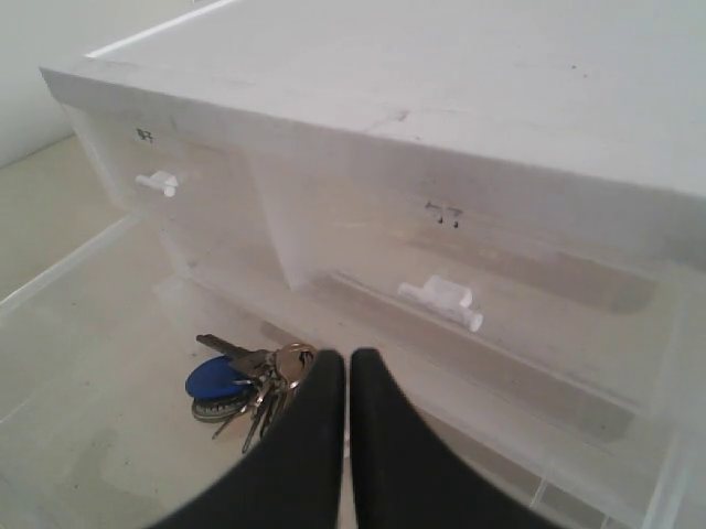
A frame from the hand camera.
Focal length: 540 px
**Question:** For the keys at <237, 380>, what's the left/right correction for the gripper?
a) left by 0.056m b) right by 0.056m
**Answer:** a

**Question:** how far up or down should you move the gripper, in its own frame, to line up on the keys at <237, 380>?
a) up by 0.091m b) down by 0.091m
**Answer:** b

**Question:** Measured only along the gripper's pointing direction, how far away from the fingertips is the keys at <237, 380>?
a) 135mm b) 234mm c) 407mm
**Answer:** a

